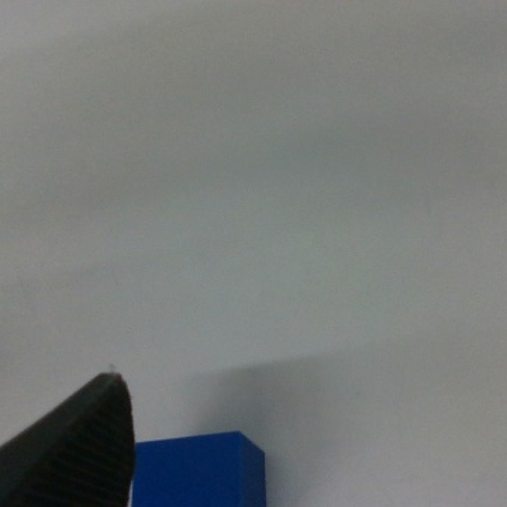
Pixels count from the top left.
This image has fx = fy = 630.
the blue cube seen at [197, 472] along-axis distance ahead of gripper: 13 cm
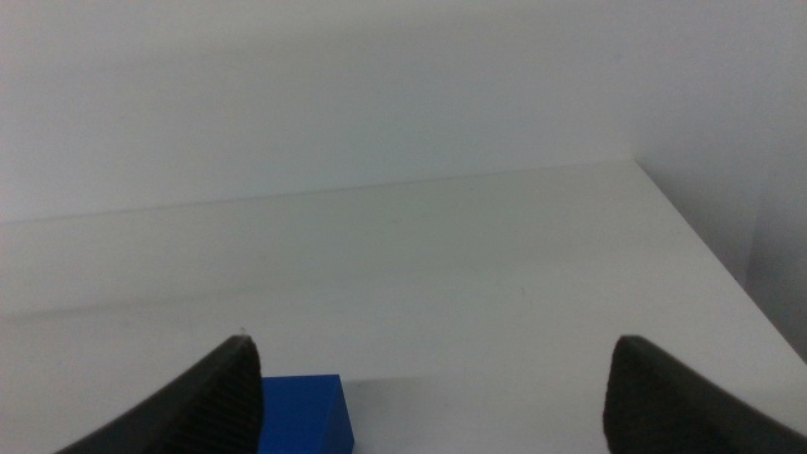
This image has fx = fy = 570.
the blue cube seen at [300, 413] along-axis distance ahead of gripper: 13 cm
